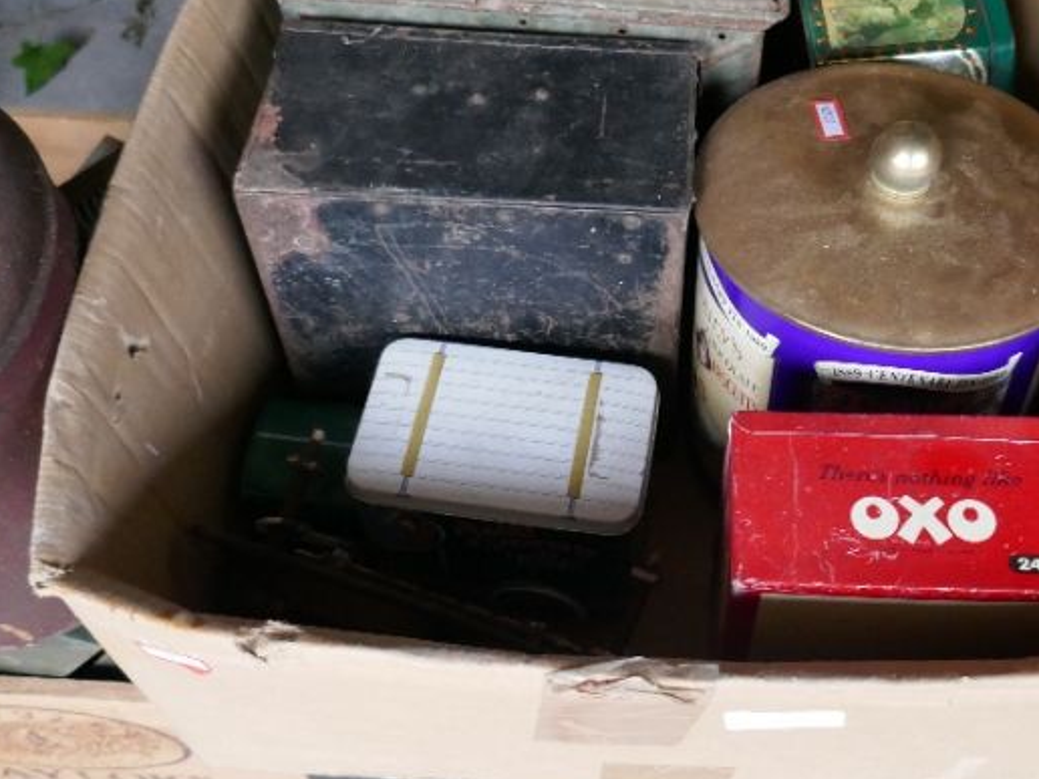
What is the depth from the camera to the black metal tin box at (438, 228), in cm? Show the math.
Edge pixels: (232, 193), (693, 193)
Actual size across the line of sight ≈ 35.5 cm
Size in pixels = 693 − 232 = 461 px
Focal length ≈ 1270 px
Depth = focal length × actual size ÷ size in pixels = 1270 × 35.5 ÷ 461 = 97.8 cm
